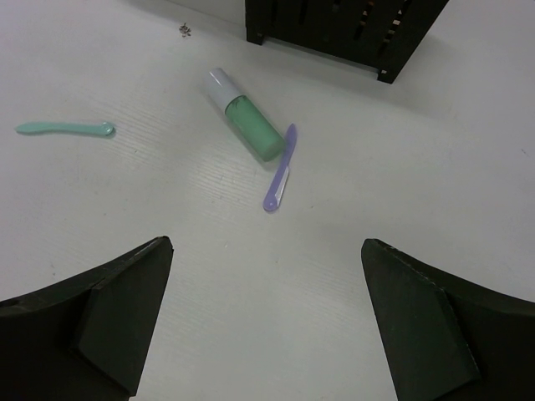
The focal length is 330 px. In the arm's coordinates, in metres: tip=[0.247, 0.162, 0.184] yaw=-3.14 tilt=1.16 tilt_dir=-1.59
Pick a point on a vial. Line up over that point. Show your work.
Vial: pixel (257, 131)
Where the gripper would land: (256, 275)
Gap right in the picture: about -0.002 m
Gap up in the picture: about 0.143 m
Picture right, in the arm's axes = (cos(yaw), sin(yaw)) = (cos(-3.14), sin(-3.14)) = (-1.000, -0.002)
Picture up, in the arm's axes = (-sin(yaw), cos(yaw)) = (0.002, -1.000)
Move = gap right * picture right + gap up * picture up = -0.002 * (-1.000, -0.002) + 0.143 * (0.002, -1.000) = (0.002, -0.143) m
Target = tip + move = (0.247, 0.162) + (0.002, -0.143) = (0.249, 0.019) m
Length of the move = sqrt(0.002^2 + (-0.143)^2) = 0.143 m
Lined up before the move (within 0.02 m)? 0.143 >= 0.02, so no
